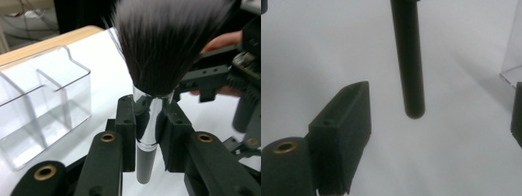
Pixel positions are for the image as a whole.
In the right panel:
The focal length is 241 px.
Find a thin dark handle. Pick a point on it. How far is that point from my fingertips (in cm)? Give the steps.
Where the fingertips would meet: pixel (438, 95), depth ≈ 11.2 cm
Thin dark handle: pixel (407, 54), depth ≈ 11.3 cm
Forward = object depth - fingertip depth = 11.3 - 11.2 = 0.1 cm
Right of the fingertips ≈ -1.5 cm
Down from the fingertips ≈ -1.9 cm
Total distance = sqrt(forward^2 + right^2 + down^2) = sqrt(0.1^2 + (-1.5)^2 + (-1.9)^2) = 2.4 cm
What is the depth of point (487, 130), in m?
0.215
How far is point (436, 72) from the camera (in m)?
0.274
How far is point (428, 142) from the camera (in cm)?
20.7
